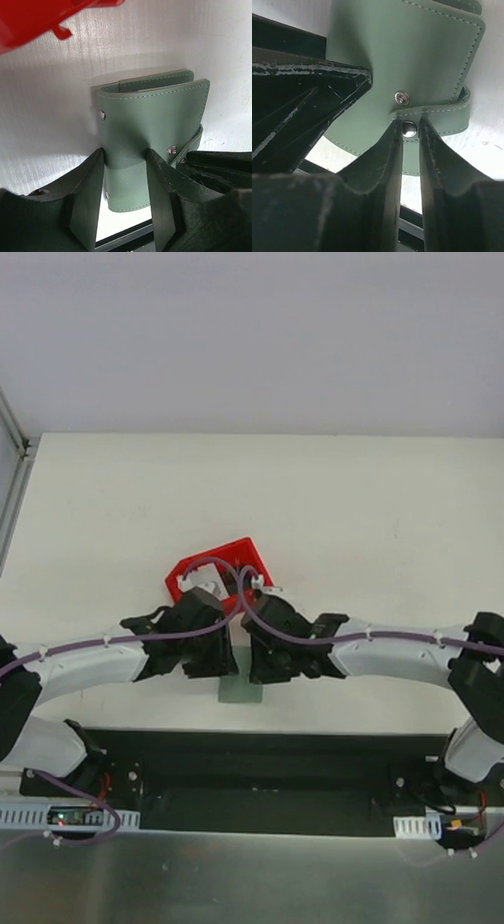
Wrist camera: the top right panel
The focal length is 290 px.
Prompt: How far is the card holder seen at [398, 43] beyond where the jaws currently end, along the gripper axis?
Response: 0.9 inches forward.

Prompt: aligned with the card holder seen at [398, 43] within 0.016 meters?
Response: no

